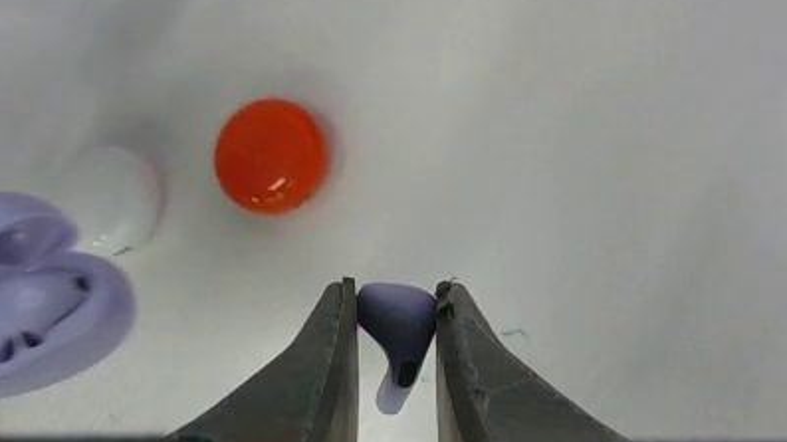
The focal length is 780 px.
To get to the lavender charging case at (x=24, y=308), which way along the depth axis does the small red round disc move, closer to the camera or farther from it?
Closer.
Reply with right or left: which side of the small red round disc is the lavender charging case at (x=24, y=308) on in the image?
Left.
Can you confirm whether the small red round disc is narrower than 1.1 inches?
Nope.
